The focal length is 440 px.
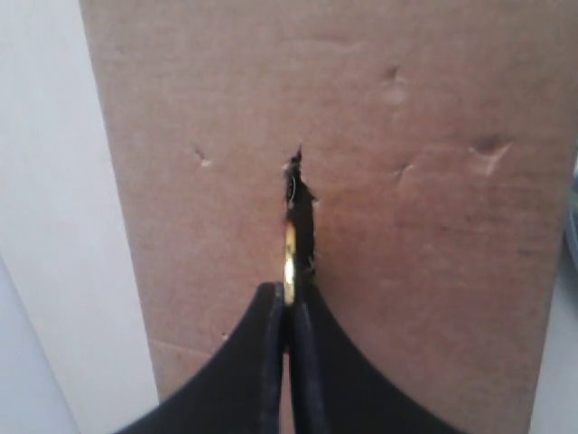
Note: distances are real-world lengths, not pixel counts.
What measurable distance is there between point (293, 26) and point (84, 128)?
23.0cm

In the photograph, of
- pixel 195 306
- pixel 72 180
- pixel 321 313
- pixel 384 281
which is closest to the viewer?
pixel 321 313

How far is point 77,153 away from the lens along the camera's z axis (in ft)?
1.014

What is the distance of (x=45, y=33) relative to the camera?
285 millimetres

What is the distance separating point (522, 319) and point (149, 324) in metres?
0.131

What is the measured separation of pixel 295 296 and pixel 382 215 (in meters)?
0.035

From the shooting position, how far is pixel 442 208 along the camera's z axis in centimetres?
11.5

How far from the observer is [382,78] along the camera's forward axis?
0.110 metres

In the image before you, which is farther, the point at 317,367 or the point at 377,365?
the point at 377,365

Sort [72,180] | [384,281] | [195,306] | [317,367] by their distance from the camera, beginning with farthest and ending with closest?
[72,180], [195,306], [384,281], [317,367]

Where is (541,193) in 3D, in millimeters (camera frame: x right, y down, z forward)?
(59, -1, 105)

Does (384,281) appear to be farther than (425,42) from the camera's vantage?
Yes

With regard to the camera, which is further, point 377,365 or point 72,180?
point 72,180

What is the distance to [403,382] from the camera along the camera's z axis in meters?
0.138

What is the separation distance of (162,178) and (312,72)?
63 millimetres

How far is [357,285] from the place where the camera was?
0.435ft

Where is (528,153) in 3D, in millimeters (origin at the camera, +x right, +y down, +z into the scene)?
(55, -10, 103)

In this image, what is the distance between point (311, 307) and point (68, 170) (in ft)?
0.905

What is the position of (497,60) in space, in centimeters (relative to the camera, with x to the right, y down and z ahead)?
(4.6, -3.0, 9.9)

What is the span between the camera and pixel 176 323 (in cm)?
16.9

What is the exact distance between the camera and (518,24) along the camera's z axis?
0.313 ft

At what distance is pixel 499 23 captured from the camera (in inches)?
3.80

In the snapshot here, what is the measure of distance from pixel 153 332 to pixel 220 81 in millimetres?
105
